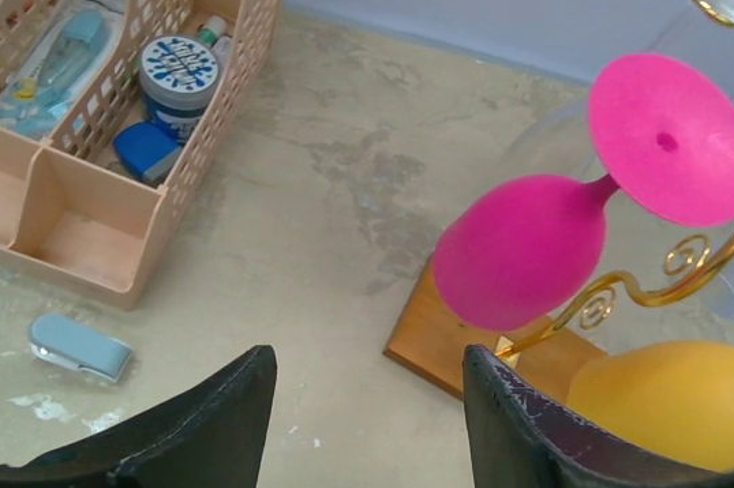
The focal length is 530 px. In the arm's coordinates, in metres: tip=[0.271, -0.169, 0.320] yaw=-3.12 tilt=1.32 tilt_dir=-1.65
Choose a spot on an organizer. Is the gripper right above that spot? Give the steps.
Organizer: at (41, 207)
Spot straight below the gripper: (241, 470)
Error right in the picture ≈ -0.167 m
Error up in the picture ≈ 0.167 m
Picture right, in the arm's axes = (cos(yaw), sin(yaw)) = (cos(-3.12), sin(-3.12)) = (-1.000, -0.022)
Picture up, in the arm's axes = (-sin(yaw), cos(yaw)) = (0.022, -1.000)
Move = error right × picture right + error up × picture up = -0.167 × (-1.000, -0.022) + 0.167 × (0.022, -1.000) = (0.171, -0.163) m
New position = tip + move = (0.271, -0.169) + (0.171, -0.163) = (0.442, -0.332) m
Distance to move = √(0.171² + (-0.163)²) = 0.236 m
Lined up (within 0.02 m)? 0.236 ≥ 0.02, so no
